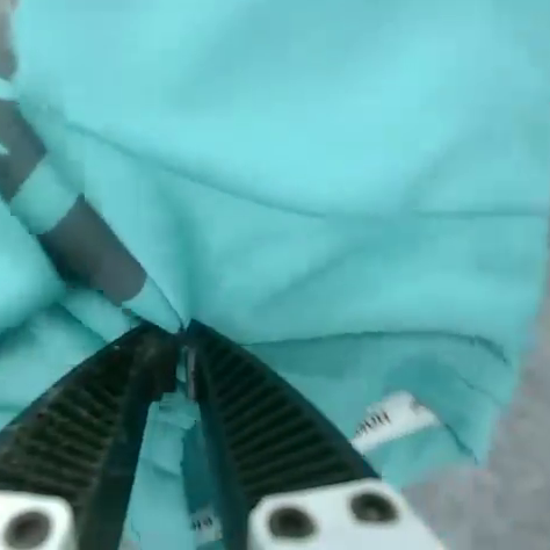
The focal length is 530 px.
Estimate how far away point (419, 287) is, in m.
0.127
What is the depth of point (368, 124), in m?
0.118
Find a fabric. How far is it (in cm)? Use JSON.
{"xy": [282, 172], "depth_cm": 12.0}
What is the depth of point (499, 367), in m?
0.136
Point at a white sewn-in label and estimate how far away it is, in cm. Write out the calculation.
Pixel: (398, 415)
Edges: (356, 431), (424, 406)
Size in the image = sqrt((424 - 356)^2 + (431 - 406)^2) = 72 px
Real size: about 1.9 cm
Distance = focal length * real size / size in the image = 530 * 1.9 / 72 = 14.0 cm
